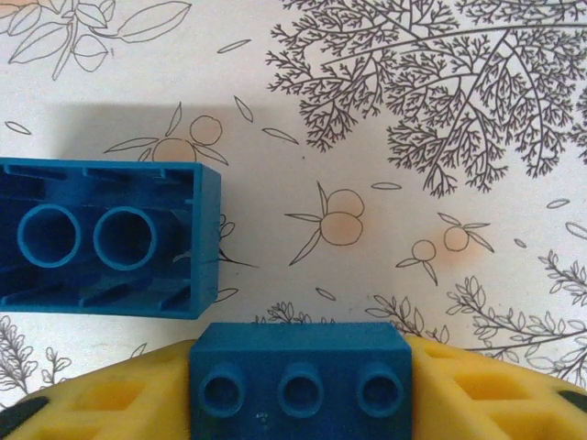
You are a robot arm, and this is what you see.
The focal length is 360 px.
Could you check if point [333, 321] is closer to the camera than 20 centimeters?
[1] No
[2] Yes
[2]
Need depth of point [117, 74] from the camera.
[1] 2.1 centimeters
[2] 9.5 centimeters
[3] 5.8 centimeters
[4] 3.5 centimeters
[2]
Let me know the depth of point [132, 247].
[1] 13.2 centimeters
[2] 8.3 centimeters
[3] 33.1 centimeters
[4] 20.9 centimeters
[2]
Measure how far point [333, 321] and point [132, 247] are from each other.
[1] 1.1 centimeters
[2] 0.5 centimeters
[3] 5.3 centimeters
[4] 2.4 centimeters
[3]
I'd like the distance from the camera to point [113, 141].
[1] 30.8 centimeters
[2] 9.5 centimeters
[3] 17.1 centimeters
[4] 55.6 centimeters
[2]
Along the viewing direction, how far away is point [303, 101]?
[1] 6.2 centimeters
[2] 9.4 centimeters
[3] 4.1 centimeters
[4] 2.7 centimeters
[2]
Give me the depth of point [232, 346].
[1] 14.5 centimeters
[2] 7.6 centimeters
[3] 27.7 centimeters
[2]
